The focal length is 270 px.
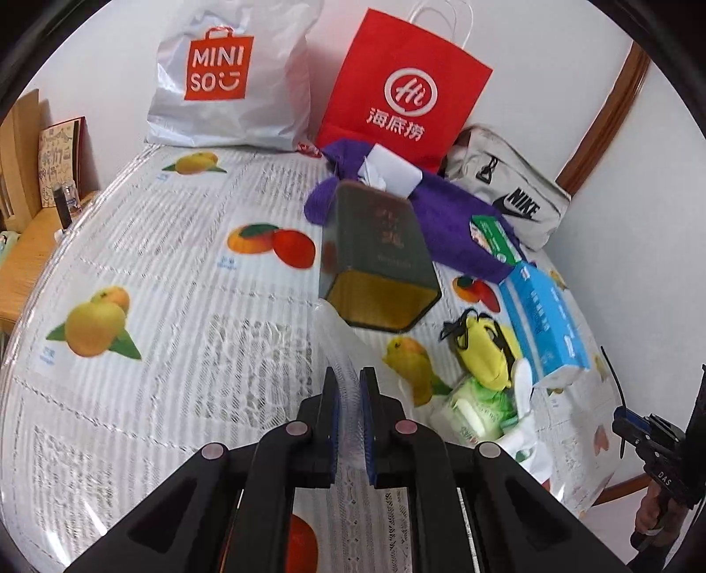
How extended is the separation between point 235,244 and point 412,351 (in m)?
0.18

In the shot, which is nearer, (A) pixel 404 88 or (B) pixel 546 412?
(B) pixel 546 412

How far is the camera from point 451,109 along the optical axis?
0.34 metres

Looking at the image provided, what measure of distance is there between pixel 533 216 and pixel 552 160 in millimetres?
313

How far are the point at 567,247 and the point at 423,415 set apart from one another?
0.79 meters

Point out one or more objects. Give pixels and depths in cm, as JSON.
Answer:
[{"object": "red paper bag", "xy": [406, 88], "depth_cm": 31.2}, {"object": "dark green box", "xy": [380, 260], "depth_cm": 17.7}, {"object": "Nike pouch", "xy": [508, 194], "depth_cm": 44.3}, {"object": "yellow pouch", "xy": [486, 348], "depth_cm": 19.2}, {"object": "green wipes pack", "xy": [477, 410], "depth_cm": 17.7}, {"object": "fruit-print tablecloth", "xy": [177, 353], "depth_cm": 15.1}]

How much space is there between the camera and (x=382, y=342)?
0.22 meters

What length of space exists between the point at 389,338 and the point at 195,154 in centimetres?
34.2

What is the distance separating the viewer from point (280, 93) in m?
0.26

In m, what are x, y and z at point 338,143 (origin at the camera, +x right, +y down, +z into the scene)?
(-0.015, -0.246, 0.355)

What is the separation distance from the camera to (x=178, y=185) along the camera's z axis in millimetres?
242

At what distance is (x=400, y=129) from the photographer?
0.37m

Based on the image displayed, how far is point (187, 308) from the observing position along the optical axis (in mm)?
172

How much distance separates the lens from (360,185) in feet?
0.77

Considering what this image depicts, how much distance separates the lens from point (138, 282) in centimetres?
16.5

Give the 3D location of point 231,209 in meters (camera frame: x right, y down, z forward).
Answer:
(-0.120, -0.099, 0.247)

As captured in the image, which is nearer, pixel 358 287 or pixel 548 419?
pixel 358 287

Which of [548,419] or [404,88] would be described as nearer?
[548,419]
